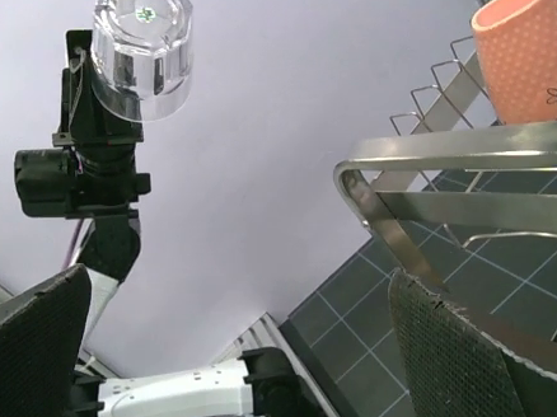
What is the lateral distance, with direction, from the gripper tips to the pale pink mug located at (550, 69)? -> 168 millimetres to the right.
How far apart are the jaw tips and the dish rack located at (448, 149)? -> Approximately 142 millimetres.
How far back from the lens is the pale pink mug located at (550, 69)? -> Approximately 272 millimetres.
